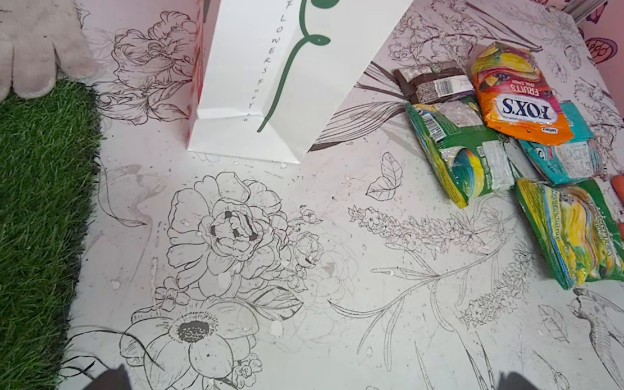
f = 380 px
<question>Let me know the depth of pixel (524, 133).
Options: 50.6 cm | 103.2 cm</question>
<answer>50.6 cm</answer>
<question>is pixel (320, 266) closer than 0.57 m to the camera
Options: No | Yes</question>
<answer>Yes</answer>
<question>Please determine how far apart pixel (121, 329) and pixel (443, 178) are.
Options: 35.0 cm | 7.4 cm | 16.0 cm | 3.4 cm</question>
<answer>35.0 cm</answer>
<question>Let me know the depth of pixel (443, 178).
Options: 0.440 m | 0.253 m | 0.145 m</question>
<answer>0.440 m</answer>
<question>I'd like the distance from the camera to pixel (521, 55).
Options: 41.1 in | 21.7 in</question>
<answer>21.7 in</answer>
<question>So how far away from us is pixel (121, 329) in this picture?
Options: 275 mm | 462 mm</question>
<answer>275 mm</answer>
